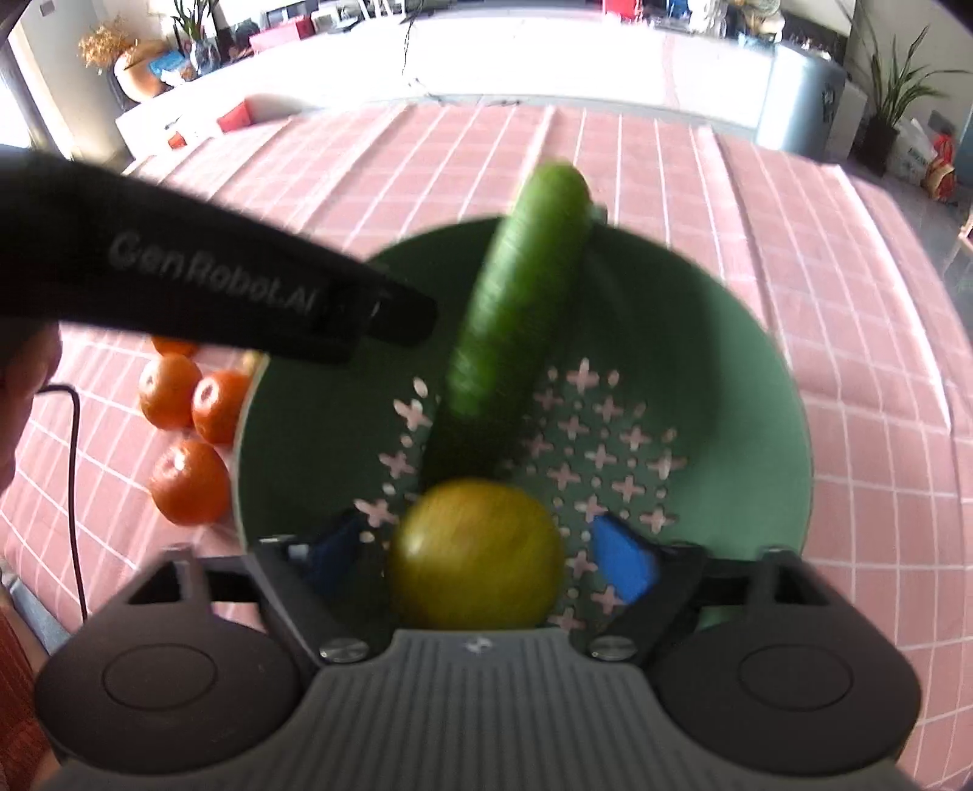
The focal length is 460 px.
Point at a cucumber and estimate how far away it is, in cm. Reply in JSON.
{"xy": [528, 275], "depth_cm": 14.3}
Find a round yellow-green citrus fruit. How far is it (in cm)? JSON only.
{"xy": [478, 553], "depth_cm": 10.9}
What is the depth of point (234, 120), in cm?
142.1
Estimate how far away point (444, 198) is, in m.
0.328
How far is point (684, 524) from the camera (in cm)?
17.9
